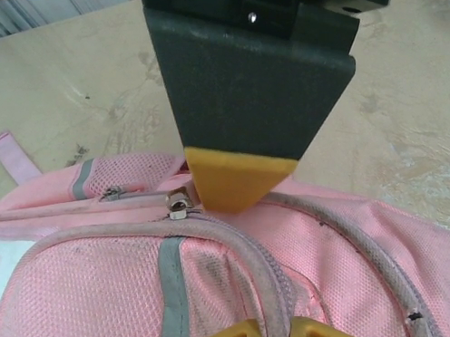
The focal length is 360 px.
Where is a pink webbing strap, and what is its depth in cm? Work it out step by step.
Position in the image: (4, 144)
Opposite edges: (4, 166), (24, 151)
Span in pixels = √((24 − 4)² + (166 − 151)²) = 25 px
True span ≈ 2.7 cm
Distance = focal length × true span ÷ span in pixels = 360 × 2.7 ÷ 25 = 38.9 cm
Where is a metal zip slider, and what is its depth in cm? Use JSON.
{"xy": [178, 200], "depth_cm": 13.1}
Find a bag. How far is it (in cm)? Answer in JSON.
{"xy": [111, 275], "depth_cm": 12.4}
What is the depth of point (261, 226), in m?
0.14
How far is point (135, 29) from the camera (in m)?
0.50
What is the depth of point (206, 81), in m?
0.09
